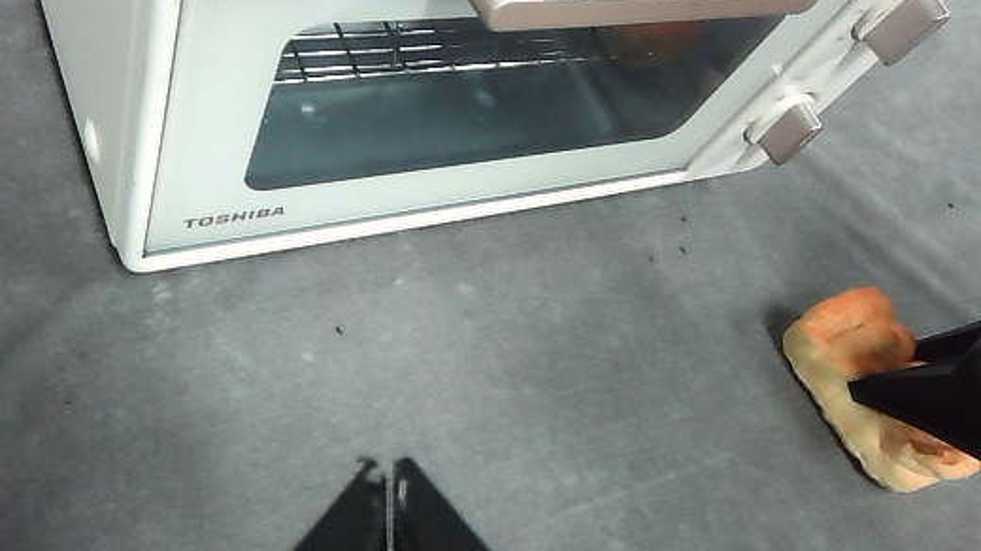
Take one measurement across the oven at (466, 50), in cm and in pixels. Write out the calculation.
True size ~ 37.5 cm
Edges: (55, 50), (914, 50)
Size in pixels = 914 - 55 = 859 px
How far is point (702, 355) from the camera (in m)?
0.449
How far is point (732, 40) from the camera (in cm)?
38.6
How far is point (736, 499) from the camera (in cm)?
40.9
